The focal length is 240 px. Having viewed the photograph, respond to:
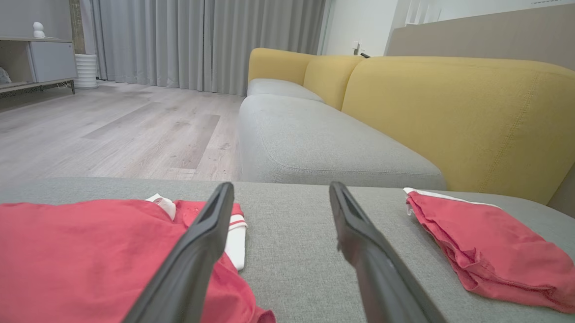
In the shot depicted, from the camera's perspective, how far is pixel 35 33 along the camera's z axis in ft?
6.26

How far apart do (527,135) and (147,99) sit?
2811 mm

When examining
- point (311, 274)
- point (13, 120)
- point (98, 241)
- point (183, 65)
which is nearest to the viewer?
point (98, 241)

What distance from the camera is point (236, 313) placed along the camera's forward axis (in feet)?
0.46

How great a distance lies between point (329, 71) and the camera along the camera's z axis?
1.92 m

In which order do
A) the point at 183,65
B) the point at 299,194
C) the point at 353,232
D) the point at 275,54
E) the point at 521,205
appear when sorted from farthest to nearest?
the point at 183,65 > the point at 275,54 > the point at 521,205 > the point at 299,194 > the point at 353,232

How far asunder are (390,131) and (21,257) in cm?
114.3

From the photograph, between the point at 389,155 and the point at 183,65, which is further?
the point at 183,65

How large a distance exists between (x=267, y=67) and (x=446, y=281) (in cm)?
273.6

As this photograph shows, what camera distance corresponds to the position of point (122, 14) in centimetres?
288.8

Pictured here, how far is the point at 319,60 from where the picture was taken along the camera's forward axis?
2.28m

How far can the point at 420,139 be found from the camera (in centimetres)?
89.3

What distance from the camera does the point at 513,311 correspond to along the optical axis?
0.22 meters

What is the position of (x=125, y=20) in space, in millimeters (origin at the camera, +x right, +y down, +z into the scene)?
(-2027, -1765, 2917)

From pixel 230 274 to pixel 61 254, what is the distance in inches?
4.51

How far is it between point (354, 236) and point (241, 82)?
11.864 feet

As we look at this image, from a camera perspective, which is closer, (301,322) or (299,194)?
(301,322)

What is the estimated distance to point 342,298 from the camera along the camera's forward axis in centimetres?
20.7

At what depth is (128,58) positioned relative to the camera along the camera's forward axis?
3.07 m

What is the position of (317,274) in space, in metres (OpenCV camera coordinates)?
(0.029, 0.108, 0.226)

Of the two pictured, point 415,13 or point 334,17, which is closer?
point 415,13

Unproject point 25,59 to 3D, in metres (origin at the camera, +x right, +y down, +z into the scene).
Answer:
(-1.981, -0.780, 1.676)

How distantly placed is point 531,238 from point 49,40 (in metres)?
2.93
